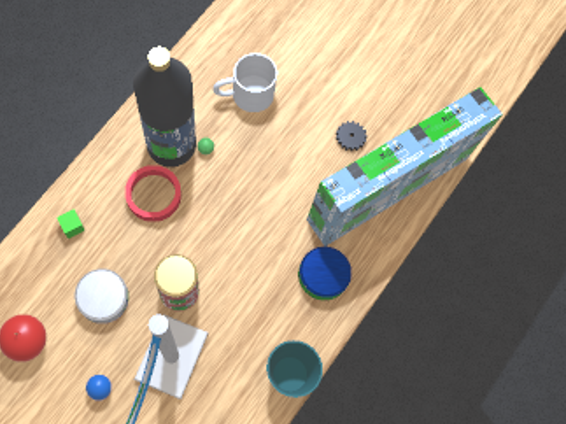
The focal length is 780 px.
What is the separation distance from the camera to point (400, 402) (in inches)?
85.37

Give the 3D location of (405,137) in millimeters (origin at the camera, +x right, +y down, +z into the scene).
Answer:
(184, -113, 1194)

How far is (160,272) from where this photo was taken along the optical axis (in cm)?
116.6

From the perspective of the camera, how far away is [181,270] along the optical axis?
3.836ft

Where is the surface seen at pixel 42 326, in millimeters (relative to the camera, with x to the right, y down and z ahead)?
(-378, 181, 1205)

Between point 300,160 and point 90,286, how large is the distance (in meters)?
0.423

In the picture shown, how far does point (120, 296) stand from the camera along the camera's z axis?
1236mm

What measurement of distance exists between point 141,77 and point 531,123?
1.664 m

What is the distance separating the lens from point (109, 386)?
1198 millimetres

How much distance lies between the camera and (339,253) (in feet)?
4.228

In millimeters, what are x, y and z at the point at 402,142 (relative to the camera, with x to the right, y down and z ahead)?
(179, -104, 1191)

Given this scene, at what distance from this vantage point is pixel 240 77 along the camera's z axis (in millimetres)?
1401

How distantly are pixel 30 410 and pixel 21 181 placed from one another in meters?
1.207

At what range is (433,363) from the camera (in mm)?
2209

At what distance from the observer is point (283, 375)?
125.0 cm
